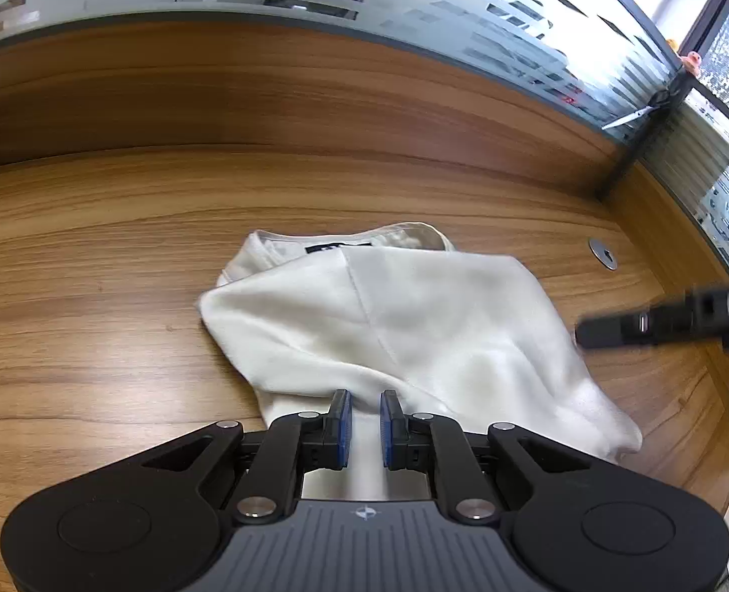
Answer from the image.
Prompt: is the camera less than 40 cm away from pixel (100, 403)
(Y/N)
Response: Y.

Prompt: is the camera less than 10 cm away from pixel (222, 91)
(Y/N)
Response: N.

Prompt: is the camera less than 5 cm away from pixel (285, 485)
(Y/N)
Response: N.

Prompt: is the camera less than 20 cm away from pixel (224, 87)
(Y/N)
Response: N.

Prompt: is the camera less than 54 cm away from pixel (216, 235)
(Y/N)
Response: Y.

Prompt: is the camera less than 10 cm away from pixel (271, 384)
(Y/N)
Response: N.

